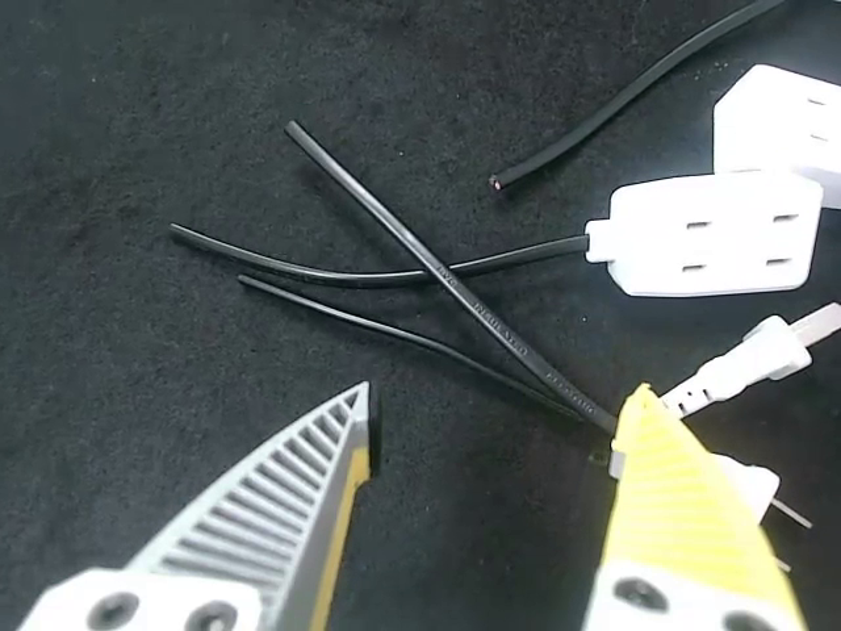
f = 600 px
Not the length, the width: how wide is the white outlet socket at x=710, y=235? ~3.2 centimeters
